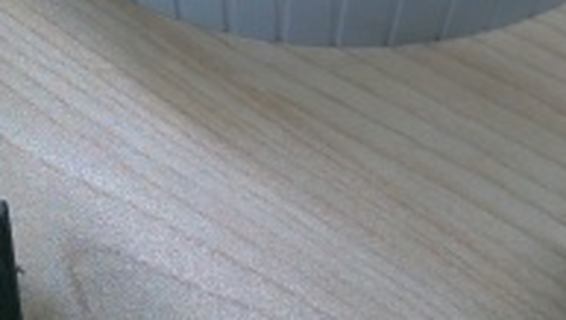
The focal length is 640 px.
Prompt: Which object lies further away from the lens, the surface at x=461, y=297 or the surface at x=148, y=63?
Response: The surface at x=148, y=63

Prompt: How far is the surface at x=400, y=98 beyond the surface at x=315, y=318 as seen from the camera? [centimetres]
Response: Approximately 2.1 cm

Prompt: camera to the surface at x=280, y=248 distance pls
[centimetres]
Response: Approximately 10.2 cm

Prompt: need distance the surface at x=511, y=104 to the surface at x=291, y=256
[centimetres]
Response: Approximately 5.0 cm

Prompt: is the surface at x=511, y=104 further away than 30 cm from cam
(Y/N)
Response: N

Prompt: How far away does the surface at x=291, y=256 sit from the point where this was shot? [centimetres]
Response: Approximately 10.2 cm

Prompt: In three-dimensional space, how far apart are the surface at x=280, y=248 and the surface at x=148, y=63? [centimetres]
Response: Approximately 4.5 cm

